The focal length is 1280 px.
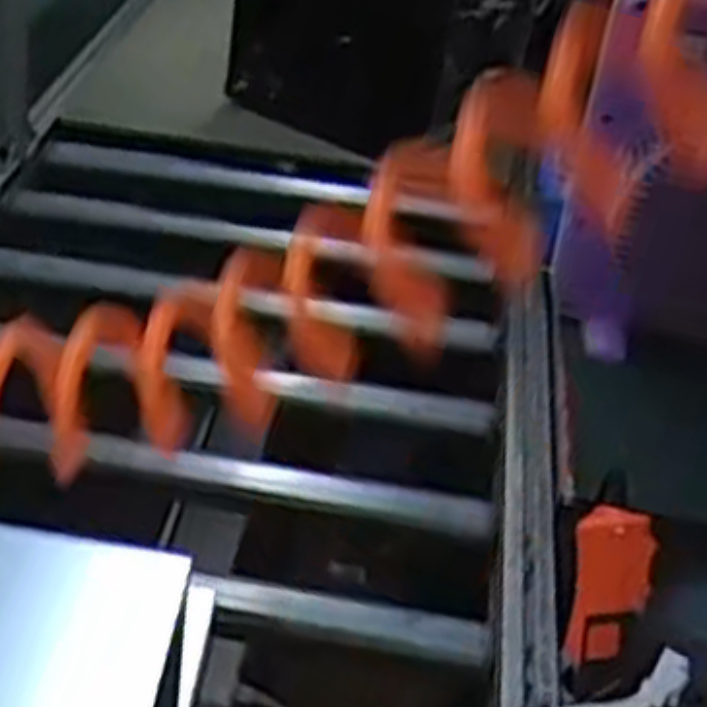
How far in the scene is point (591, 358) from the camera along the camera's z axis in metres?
1.242

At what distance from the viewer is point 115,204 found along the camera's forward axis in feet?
4.753

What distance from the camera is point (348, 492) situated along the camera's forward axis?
1.105 metres

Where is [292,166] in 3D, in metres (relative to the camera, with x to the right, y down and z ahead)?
(-0.077, -0.234, 1.596)

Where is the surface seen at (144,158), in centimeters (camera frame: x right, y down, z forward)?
(-25.2, -23.6, 152.6)

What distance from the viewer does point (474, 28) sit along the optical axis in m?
1.633

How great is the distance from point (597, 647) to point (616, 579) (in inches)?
2.01

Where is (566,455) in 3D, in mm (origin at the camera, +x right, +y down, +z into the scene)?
(173, 84, 1101)

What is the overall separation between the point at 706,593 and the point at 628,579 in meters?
0.335

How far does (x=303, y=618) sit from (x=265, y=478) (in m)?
0.147

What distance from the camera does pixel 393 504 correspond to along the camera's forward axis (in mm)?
1109

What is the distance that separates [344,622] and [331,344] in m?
0.563

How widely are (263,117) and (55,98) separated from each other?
10.47 inches

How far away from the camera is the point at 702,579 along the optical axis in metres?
1.193

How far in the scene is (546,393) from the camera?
1229mm

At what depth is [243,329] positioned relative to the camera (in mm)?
465

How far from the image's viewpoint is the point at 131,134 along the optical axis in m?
1.592
